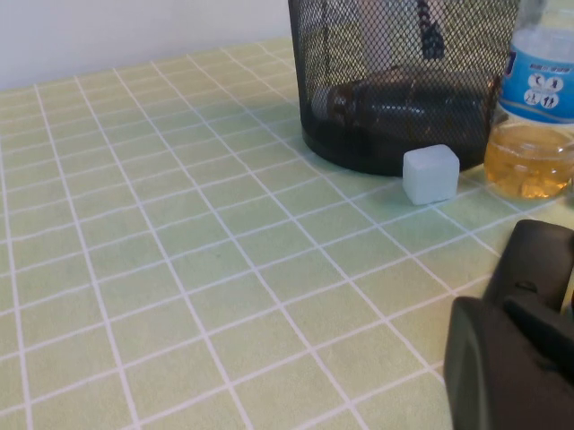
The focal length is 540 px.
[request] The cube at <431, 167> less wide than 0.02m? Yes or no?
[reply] no
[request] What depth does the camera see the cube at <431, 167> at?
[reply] about 14.9in
